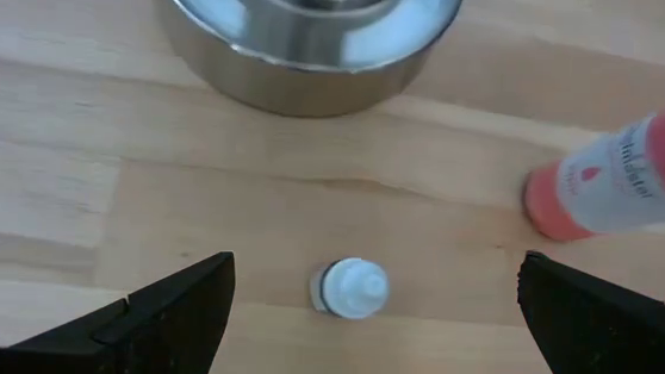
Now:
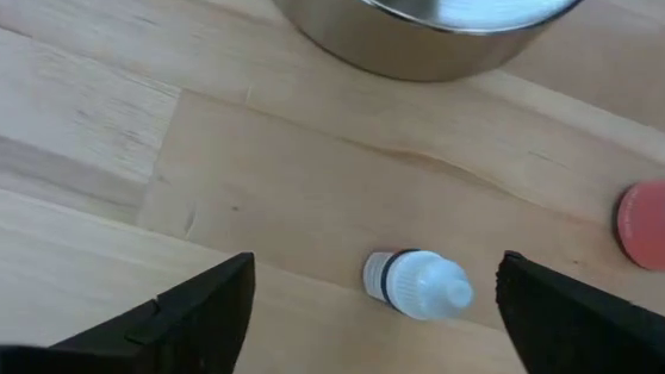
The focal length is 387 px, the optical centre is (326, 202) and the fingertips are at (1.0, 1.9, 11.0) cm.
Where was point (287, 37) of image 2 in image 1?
[211, 98]
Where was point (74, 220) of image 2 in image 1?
[34, 292]
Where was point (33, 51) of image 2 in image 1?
out of view
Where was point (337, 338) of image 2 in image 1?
[297, 355]
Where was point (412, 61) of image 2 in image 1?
[325, 101]
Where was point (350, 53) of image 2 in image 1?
[269, 103]
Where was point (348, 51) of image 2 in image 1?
[266, 103]
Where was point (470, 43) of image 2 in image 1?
[370, 78]
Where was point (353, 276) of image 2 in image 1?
[303, 296]
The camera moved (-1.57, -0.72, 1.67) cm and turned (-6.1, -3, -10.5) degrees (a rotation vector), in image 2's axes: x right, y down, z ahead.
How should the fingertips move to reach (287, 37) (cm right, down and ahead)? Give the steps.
Match in image 1: (211, 98)
Lens distortion: small
Without the rotation = (211, 98) rotated by (6.1, 3, 10.5) degrees = (254, 36)
Disparity in x = 254 - 287 = -33 px
Pixels from centre = 254 - 326 = -72 px
Depth = (focal length * move right - pixels from centre * move ahead) / disparity = (387 * (-1.57) - (-72) * 1.67) / (-33) = (-607.59 - (-120.24)) / (-33) = -487.35 / (-33) = 14.8 cm
Right of the camera = (x - centre x) * depth / focal length = (287 - 326) * 14.8 / 387 = -1.5 cm
Down from the camera = (y - centre y) * depth / focal length = (37 - 202) * 14.8 / 387 = -6.3 cm
Offset = (right, down, depth) - fingertips = (-1.5, -6.3, 14.8) - (1.0, 1.9, 11.0) = (-2.5, -8.2, 3.8) cm
If I closed now, would that point be between the fingertips? no
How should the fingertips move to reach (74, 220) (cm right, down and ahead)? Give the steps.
Match in image 1: (34, 292)
Lens distortion: small
Without the rotation = (34, 292) rotated by (6.1, 3, 10.5) degrees = (60, 197)
Disparity in y = 197 - 220 = -23 px
Pixels from centre = 197 - 202 = -5 px
Depth = (focal length * move down - pixels from centre * move ahead) / disparity = (387 * (-0.72) - (-5) * 1.67) / (-23) = (-278.64 - (-8.35)) / (-23) = -270.29 / (-23) = 11.8 cm
Right of the camera = (x - centre x) * depth / focal length = (74 - 326) * 11.8 / 387 = -7.7 cm
Down from the camera = (y - centre y) * depth / focal length = (220 - 202) * 11.8 / 387 = 0.5 cm
Offset = (right, down, depth) - fingertips = (-7.7, 0.5, 11.8) - (1.0, 1.9, 11.0) = (-8.7, -1.4, 0.8) cm
If I closed now, would that point be between the fingertips? no
